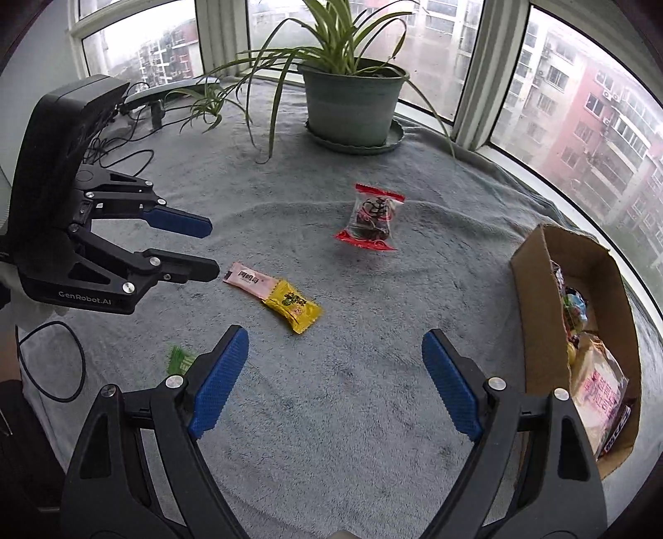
[request] Any idea how far the surface at [166, 233] is from the surface at [421, 251]?
(A) 15 centimetres
(B) 27 centimetres
(C) 89 centimetres
(D) 49 centimetres
[reply] (B)
[request] Out of the surface at [421, 251] and the surface at [465, 460], which is closer in?
(A) the surface at [421, 251]
(B) the surface at [465, 460]
[reply] (B)
[request] Let me know the depth of the surface at [497, 324].
(A) 87 centimetres
(B) 32 centimetres
(C) 19 centimetres
(D) 53 centimetres
[reply] (C)
[request] Which is further into the scene, the surface at [299, 308] or the surface at [166, 233]?
(A) the surface at [166, 233]
(B) the surface at [299, 308]
[reply] (A)
[request] Let me know the depth of the surface at [487, 236].
(A) 6 centimetres
(B) 12 centimetres
(C) 51 centimetres
(D) 25 centimetres
[reply] (D)
[request] For this image, determine the depth of the surface at [224, 267].
(A) 22 centimetres
(B) 39 centimetres
[reply] (A)
[request] distance from the surface at [497, 324] to the surface at [224, 267]?
(A) 12 centimetres
(B) 18 centimetres
(C) 9 centimetres
(D) 26 centimetres
[reply] (D)
